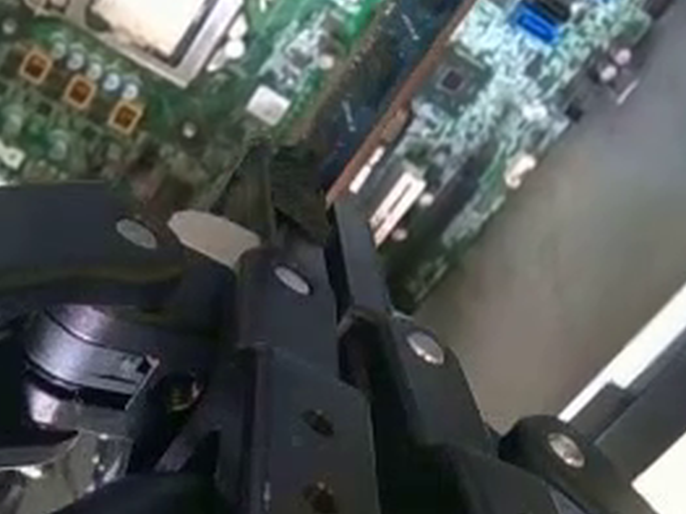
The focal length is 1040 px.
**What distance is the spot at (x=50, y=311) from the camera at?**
Its depth is about 10.1 cm.

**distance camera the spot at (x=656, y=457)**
I'd say 27.5 cm.

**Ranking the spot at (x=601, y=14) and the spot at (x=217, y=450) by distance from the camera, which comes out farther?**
The spot at (x=601, y=14).

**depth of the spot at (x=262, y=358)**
9.9 cm or so.

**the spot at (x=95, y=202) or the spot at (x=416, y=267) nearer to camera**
That's the spot at (x=95, y=202).

